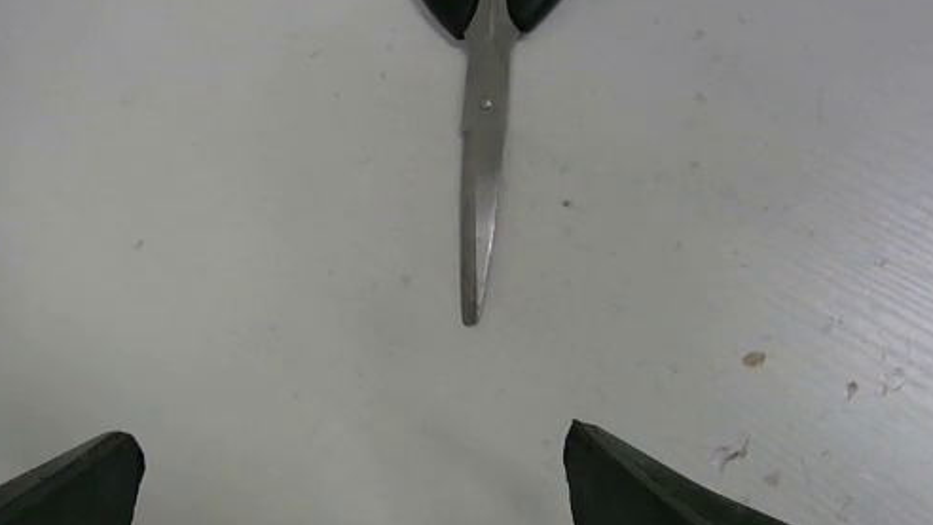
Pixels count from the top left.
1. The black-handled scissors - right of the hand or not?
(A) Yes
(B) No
A
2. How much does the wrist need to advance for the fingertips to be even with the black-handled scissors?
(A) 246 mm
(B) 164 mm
B
